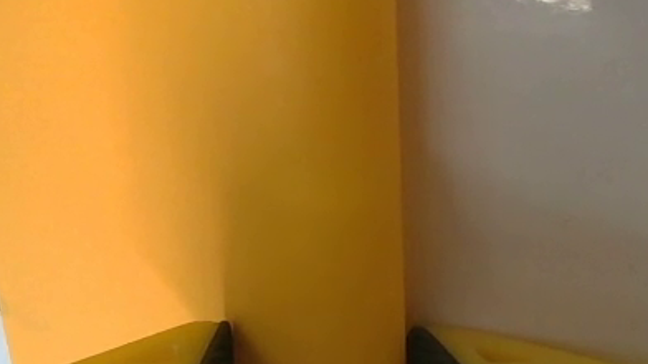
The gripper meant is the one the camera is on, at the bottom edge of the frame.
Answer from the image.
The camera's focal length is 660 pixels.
Q1. sideways offset the paper @ x=154, y=38 vs gripper
Report lengths in mm.
A1. 23 to the left

Q2. How should the TCP move vertically in its camera image, up or down, to point straight at the paper @ x=154, y=38?
A2. up

Q3. Forward gap along the gripper's pointing direction between gripper tips and the paper @ x=154, y=38, in mm? Number only.
A3. 13

